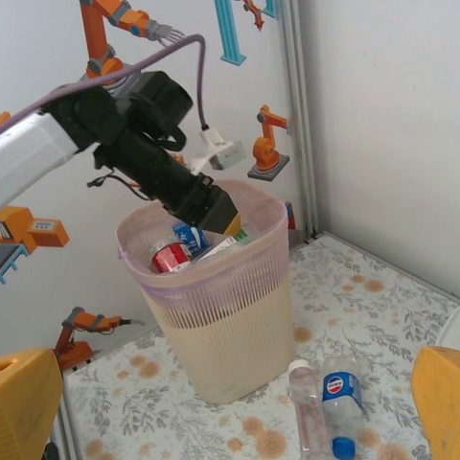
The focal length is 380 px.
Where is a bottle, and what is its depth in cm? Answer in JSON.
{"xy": [314, 441], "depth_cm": 51.2}
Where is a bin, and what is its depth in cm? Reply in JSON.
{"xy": [223, 310], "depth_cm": 52.8}
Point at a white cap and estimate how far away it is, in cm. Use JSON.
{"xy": [300, 363], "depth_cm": 62.0}
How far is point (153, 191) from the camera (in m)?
0.461
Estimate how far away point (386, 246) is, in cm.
90.8
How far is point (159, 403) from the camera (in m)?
0.667
